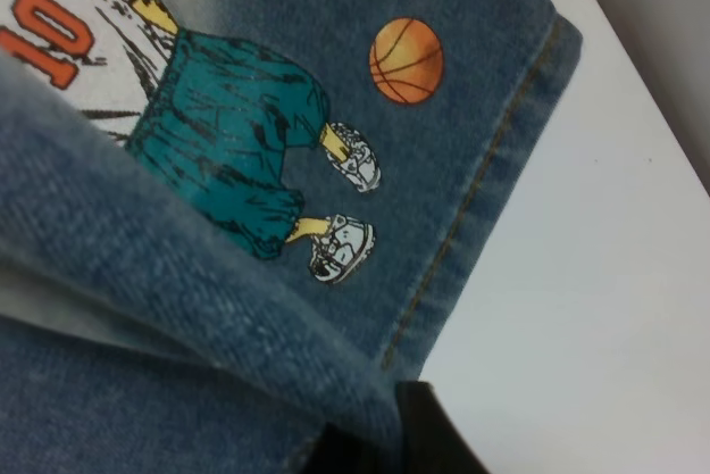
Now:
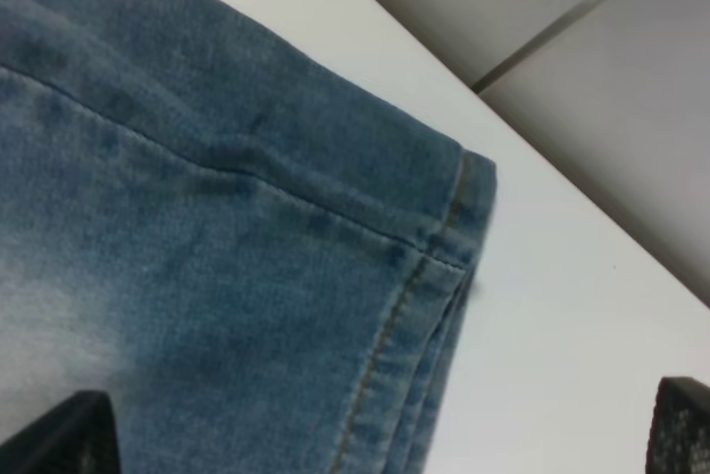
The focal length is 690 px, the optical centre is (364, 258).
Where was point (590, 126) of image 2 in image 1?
[684, 20]
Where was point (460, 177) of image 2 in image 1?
[543, 44]
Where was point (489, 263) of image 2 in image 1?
[546, 143]
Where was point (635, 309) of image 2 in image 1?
[671, 223]
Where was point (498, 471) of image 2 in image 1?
[505, 350]
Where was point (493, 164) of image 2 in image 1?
[578, 37]
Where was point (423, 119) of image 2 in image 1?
out of view
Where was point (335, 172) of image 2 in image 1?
[416, 5]
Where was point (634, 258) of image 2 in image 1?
[684, 171]
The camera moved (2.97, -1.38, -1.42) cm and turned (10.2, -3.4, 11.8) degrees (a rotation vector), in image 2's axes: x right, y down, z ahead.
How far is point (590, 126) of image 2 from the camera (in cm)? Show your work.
Match in image 1: (684, 20)
Lens distortion: small
Without the rotation = (684, 20) rotated by (-10.2, 3.4, -11.8) degrees = (674, 84)
Shift in x = 674 - 590 = 84 px
Pixels from centre = 674 - 364 = 310 px
Depth = (focal length × move right - pixels from centre × move ahead) / shift = (690 × 2.97 - 310 × (-1.42)) / 84 = (2049.3 - (-440.2)) / 84 = 2489.5 / 84 = 29.6 cm
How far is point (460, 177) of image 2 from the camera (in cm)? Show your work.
Match in image 1: (543, 44)
Lens distortion: small
Without the rotation = (543, 44) rotated by (-10.2, 3.4, -11.8) degrees = (544, 135)
Shift in x = 544 - 460 = 84 px
Pixels from centre = 544 - 364 = 180 px
Depth = (focal length × move right - pixels from centre × move ahead) / shift = (690 × 2.97 - 180 × (-1.42)) / 84 = (2049.3 - (-255.6)) / 84 = 2304.9 / 84 = 27.4 cm
